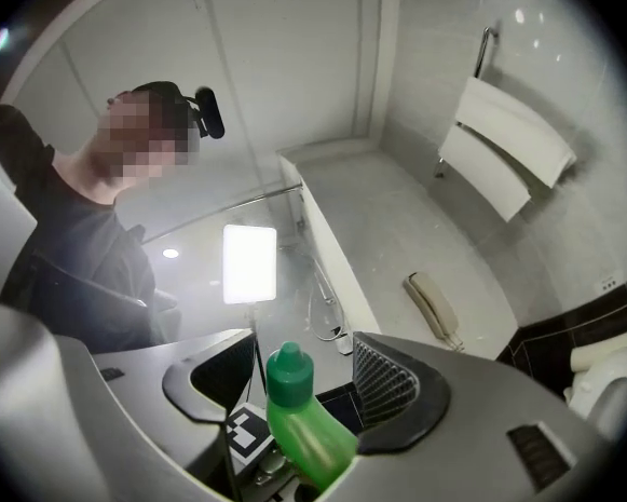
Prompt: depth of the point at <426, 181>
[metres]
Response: about 0.698 metres

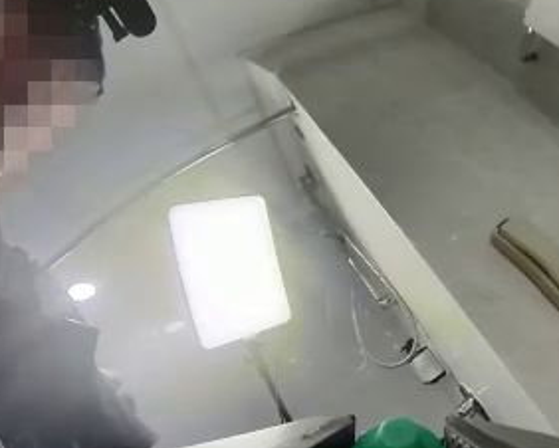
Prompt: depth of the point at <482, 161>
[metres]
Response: about 0.564 metres

